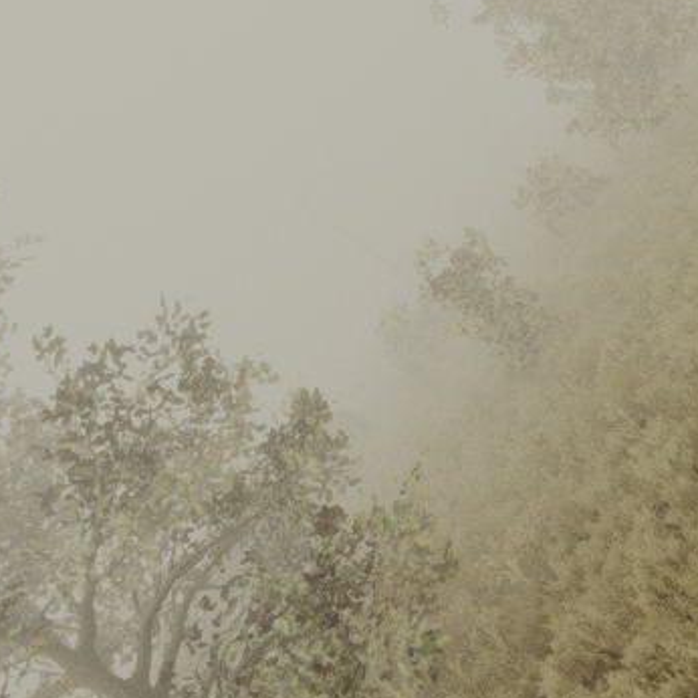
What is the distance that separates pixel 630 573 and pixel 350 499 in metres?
16.4

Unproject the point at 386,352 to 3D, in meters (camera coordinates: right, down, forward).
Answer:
(1.55, 0.08, 24.01)

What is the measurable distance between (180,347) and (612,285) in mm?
7313

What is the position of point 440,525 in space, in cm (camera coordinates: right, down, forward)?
(165, 300, 1105)

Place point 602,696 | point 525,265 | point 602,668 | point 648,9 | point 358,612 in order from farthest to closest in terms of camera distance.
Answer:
point 525,265, point 648,9, point 358,612, point 602,668, point 602,696

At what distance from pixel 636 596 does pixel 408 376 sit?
1820cm

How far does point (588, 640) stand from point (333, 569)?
264cm

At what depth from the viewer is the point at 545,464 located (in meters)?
8.98

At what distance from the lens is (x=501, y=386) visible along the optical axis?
13.6 meters

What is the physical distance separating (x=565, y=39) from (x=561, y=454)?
8.84 meters

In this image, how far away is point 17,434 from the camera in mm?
11703

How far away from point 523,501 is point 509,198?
104 feet

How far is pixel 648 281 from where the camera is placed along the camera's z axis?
31.2ft

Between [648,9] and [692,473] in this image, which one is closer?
[692,473]

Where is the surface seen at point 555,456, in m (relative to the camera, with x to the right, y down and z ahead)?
(3.04, 1.55, 9.10)

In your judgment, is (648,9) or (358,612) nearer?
(358,612)

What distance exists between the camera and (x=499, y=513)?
909 cm

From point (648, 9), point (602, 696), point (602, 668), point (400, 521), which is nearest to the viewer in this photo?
point (602, 696)

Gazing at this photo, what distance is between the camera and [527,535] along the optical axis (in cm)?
773

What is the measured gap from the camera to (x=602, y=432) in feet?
26.5

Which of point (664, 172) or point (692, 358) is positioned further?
point (664, 172)

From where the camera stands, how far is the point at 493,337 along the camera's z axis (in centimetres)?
1223

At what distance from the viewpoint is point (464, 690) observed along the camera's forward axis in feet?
21.6
